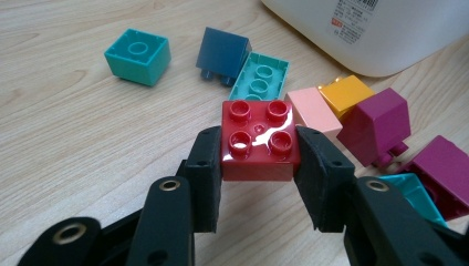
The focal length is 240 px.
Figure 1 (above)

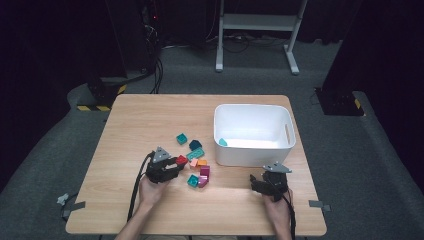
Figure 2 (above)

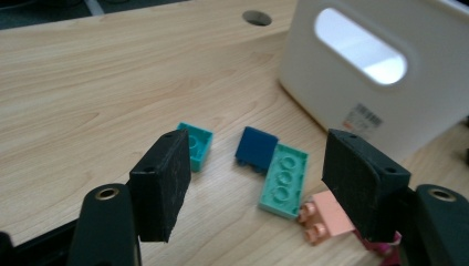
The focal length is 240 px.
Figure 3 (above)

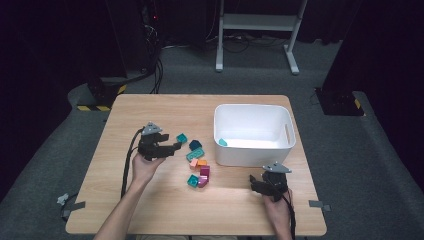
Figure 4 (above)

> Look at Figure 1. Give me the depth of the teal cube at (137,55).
~162 millimetres
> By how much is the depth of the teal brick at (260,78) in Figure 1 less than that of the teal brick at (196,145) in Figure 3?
30 millimetres
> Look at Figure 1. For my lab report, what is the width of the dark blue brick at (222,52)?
~33 millimetres
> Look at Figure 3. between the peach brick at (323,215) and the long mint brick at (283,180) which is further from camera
the long mint brick
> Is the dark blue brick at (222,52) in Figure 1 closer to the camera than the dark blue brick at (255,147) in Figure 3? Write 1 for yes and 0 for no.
1
